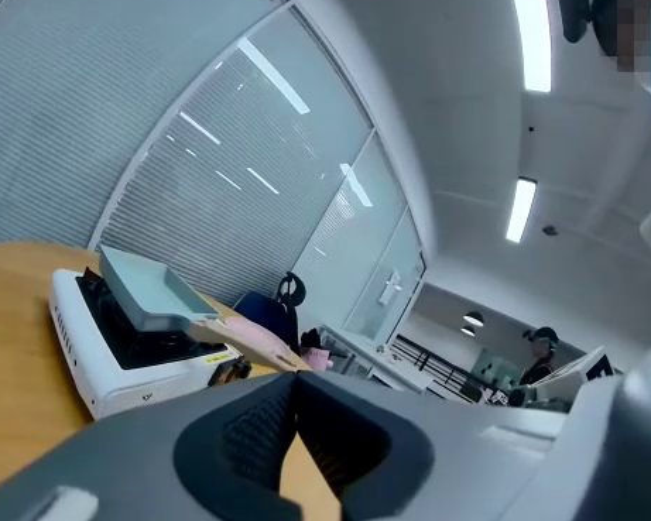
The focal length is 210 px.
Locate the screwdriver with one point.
No screwdriver in view, so I can't say.

Hey, which is nearer the camera, the point at [259, 84] or the point at [338, 318]?
The point at [259, 84].

What's the distance from my viewpoint to the pan at [143, 285]? Round it.
About 0.29 m.

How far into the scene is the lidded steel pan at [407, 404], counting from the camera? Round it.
No lidded steel pan in view, so I can't say.

Calculate the distance from the point at [204, 116] to the point at [239, 105]. Round it.
About 0.19 m.

